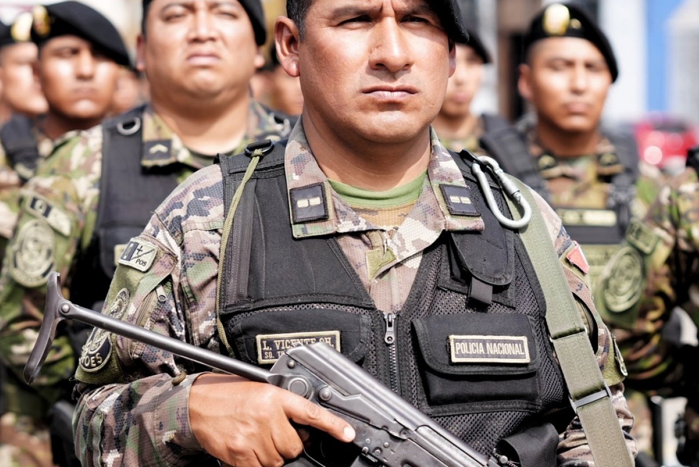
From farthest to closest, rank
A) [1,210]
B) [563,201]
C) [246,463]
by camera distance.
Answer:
[563,201], [1,210], [246,463]

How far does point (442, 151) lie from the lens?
8.79 ft

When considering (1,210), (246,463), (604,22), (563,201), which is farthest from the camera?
(604,22)

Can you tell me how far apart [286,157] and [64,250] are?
1.61 m

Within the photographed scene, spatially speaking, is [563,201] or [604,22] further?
[604,22]

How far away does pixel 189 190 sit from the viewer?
2.56 meters

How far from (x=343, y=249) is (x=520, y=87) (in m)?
3.96

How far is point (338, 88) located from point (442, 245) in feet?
1.12

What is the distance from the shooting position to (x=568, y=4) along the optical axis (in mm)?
5898

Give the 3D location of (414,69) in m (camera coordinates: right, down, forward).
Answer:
(0.11, -0.29, 2.43)

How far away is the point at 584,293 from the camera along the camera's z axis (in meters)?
2.62

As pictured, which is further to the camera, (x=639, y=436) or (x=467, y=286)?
(x=639, y=436)

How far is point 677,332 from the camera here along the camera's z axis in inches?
196

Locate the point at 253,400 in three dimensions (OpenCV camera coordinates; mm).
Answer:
(-156, 270, 2253)

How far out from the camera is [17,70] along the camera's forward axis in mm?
6530

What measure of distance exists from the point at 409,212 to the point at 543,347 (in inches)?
13.5

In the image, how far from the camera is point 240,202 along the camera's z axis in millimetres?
2501

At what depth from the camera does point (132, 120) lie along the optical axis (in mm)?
4227

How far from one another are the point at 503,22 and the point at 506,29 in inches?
8.8

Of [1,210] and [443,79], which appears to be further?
[1,210]

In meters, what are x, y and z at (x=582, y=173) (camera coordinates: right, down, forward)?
(0.98, -0.25, 5.90)

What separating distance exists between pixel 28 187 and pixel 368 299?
6.70 feet

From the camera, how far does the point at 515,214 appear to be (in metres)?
2.62
